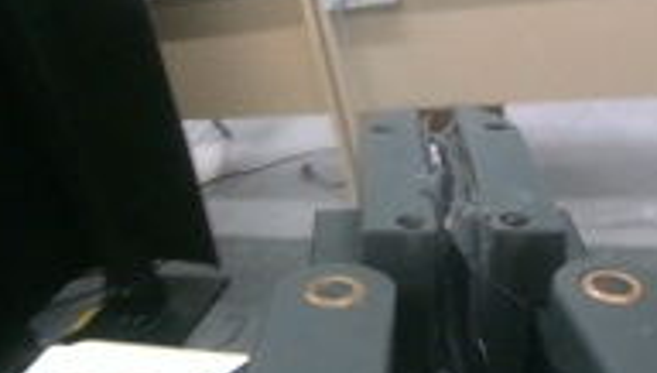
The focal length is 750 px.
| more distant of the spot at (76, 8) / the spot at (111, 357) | spot at (76, 8) |
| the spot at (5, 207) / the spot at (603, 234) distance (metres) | 1.27 |
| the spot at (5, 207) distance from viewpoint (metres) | 1.55 |
